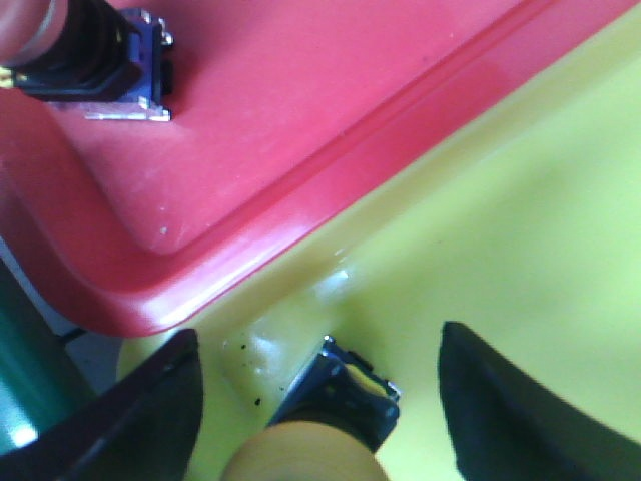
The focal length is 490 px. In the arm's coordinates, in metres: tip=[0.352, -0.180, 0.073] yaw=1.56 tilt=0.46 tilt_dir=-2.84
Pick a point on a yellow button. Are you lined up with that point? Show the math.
Yellow button: at (315, 446)
Where the gripper would land: (347, 333)
Gap right in the image ~ 0.000 m
Gap up in the image ~ -0.013 m
Image right, in the arm's axes = (cos(yaw), sin(yaw)) = (cos(1.56), sin(1.56)) = (0.011, 1.000)
Image up, in the arm's axes = (-sin(yaw), cos(yaw)) = (-1.000, 0.011)
Move = gap right * image right + gap up * image up = 0.000 * (0.011, 1.000) + (-0.013) * (-1.000, 0.011) = (0.013, 0.000) m
Target = tip + move = (0.352, -0.180) + (0.013, 0.000) = (0.365, -0.180) m
Distance to move = sqrt(0.013**2 + 0.000**2) = 0.013 m
Lined up (within 0.02 m)? 0.013 < 0.02, so yes
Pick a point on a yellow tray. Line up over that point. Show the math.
Yellow tray: at (501, 220)
Where the gripper would land: (347, 333)
Gap right in the image ~ 0.054 m
Gap up in the image ~ 0.037 m
Image right, in the arm's axes = (cos(yaw), sin(yaw)) = (cos(1.56), sin(1.56)) = (0.011, 1.000)
Image up, in the arm's axes = (-sin(yaw), cos(yaw)) = (-1.000, 0.011)
Move = gap right * image right + gap up * image up = 0.054 * (0.011, 1.000) + 0.037 * (-1.000, 0.011) = (-0.036, 0.054) m
Target = tip + move = (0.352, -0.180) + (-0.036, 0.054) = (0.316, -0.126) m
Distance to move = sqrt((-0.036)**2 + 0.054**2) = 0.065 m
Already lined up (within 0.02 m)? 0.065 >= 0.02, so no
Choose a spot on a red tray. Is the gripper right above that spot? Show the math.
Red tray: at (300, 120)
Where the gripper would land: (347, 333)
Gap right in the image ~ -0.013 m
Gap up in the image ~ 0.074 m
Image right, in the arm's axes = (cos(yaw), sin(yaw)) = (cos(1.56), sin(1.56)) = (0.011, 1.000)
Image up, in the arm's axes = (-sin(yaw), cos(yaw)) = (-1.000, 0.011)
Move = gap right * image right + gap up * image up = -0.013 * (0.011, 1.000) + 0.074 * (-1.000, 0.011) = (-0.074, -0.012) m
Target = tip + move = (0.352, -0.180) + (-0.074, -0.012) = (0.278, -0.192) m
Distance to move = sqrt((-0.074)**2 + (-0.012)**2) = 0.075 m
Lined up (within 0.02 m)? 0.075 >= 0.02, so no
